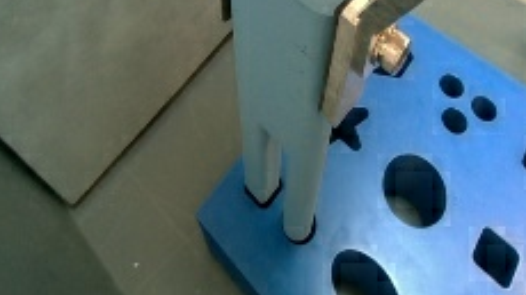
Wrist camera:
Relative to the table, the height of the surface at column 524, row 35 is 0.0 cm.
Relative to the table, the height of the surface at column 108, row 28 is 6.3 cm.
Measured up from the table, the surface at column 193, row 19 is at 3.2 cm.
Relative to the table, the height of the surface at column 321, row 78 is 17.6 cm.
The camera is 27.4 cm above the table.
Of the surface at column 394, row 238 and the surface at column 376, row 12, the surface at column 394, row 238 is lower.
